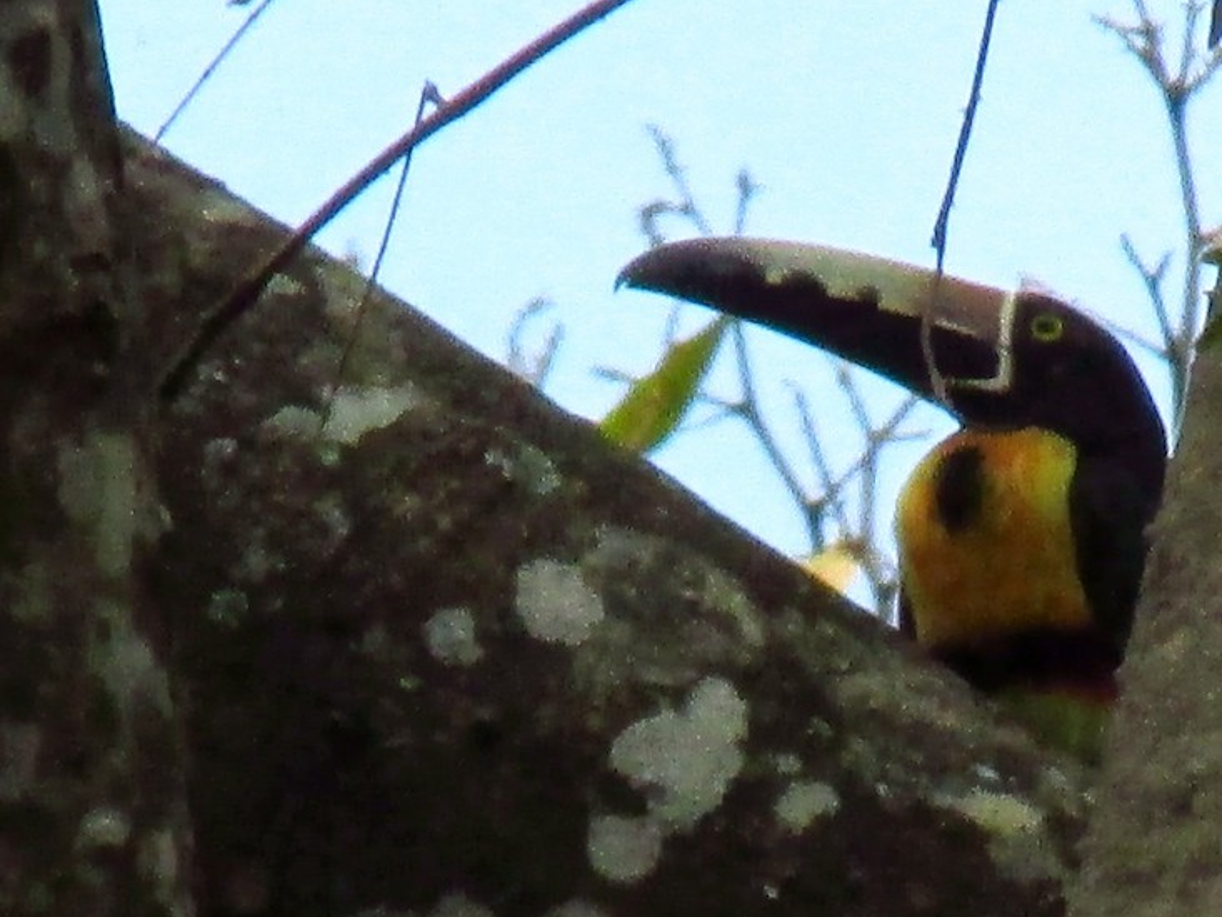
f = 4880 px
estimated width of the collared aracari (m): 0.08
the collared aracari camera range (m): 1.41
